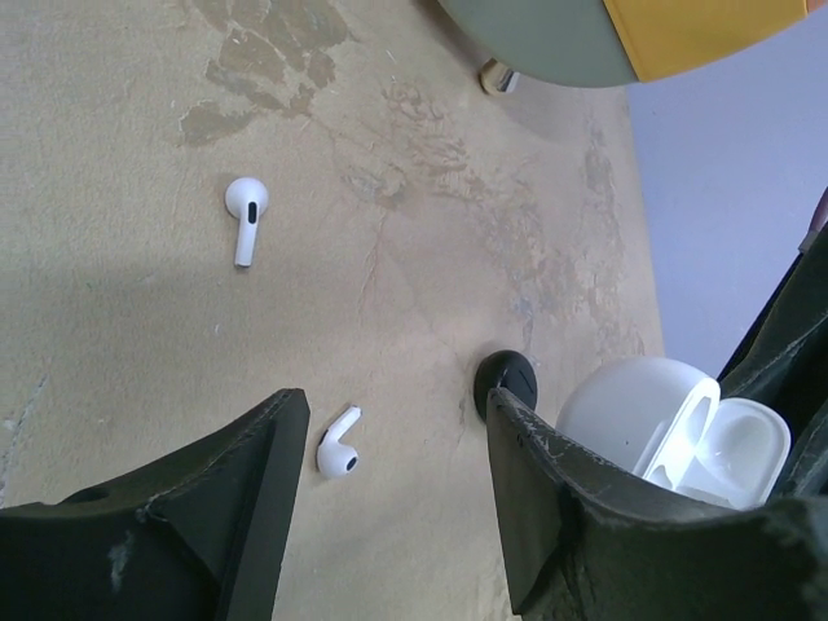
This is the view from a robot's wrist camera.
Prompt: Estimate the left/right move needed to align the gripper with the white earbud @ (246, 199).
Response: 53 mm left

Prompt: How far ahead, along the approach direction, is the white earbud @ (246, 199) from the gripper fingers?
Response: approx. 70 mm

